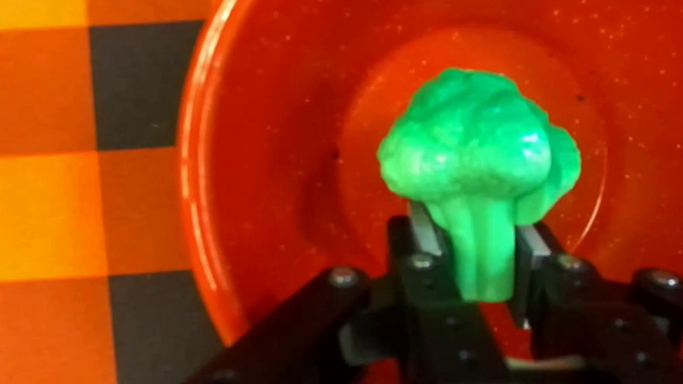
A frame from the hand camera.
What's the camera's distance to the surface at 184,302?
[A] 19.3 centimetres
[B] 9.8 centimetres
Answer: A
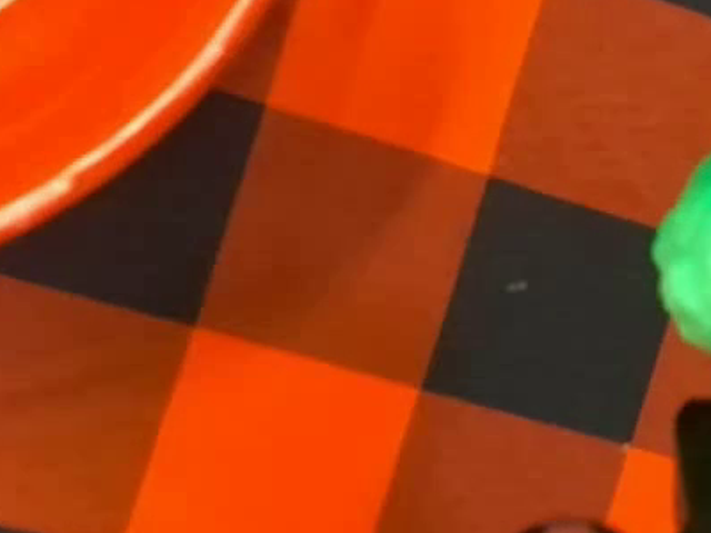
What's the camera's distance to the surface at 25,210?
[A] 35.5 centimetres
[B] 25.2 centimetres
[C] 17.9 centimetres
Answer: C
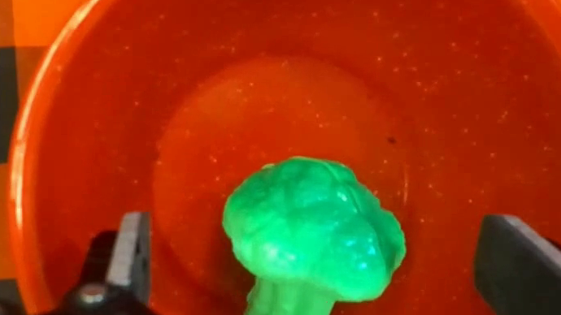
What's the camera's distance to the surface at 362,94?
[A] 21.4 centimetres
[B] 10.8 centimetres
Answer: A
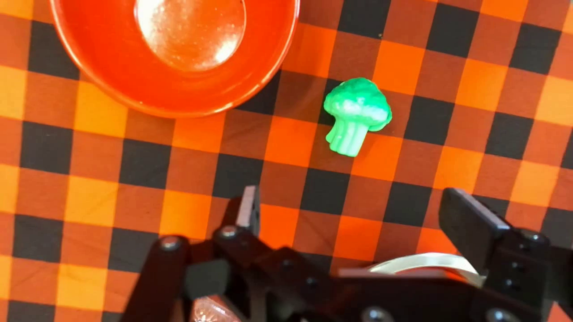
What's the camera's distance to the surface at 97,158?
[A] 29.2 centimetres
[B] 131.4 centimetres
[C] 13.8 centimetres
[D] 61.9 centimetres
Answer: A
